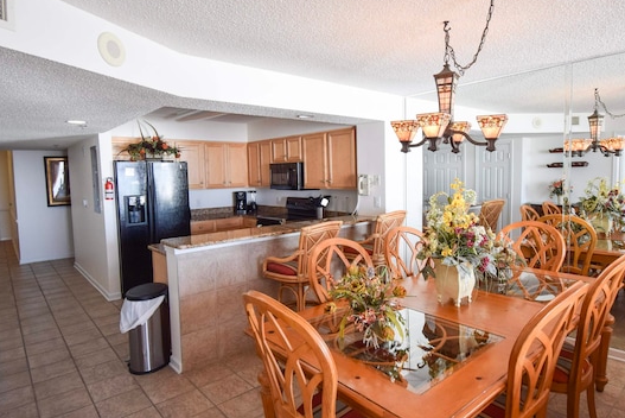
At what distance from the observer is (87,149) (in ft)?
17.1

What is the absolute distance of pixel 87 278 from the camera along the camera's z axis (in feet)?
18.9

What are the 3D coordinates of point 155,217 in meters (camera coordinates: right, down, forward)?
(-1.94, 0.11, 4.85)

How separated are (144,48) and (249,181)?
407cm

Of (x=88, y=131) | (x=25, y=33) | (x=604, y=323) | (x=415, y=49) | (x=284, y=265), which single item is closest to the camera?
(x=25, y=33)

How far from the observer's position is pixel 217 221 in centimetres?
567

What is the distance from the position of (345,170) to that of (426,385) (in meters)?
3.44

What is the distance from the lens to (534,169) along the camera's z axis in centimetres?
345

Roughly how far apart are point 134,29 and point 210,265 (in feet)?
5.53

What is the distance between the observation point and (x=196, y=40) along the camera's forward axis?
7.84 feet

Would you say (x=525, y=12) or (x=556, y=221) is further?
(x=556, y=221)

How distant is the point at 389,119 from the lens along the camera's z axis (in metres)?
4.13

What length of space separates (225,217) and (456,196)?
4501mm

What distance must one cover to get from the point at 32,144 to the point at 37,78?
4756mm

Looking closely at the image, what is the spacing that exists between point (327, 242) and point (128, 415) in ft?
5.45

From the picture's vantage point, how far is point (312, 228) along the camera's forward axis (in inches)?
116

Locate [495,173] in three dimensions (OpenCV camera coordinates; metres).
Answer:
(1.87, -0.36, 3.79)

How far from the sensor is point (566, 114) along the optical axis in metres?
3.16

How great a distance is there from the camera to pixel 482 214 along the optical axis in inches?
146

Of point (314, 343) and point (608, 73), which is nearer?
point (314, 343)

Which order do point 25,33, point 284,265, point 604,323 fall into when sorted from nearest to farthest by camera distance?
point 25,33
point 604,323
point 284,265

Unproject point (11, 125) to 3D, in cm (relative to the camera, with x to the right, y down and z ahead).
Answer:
(-296, -83, 387)
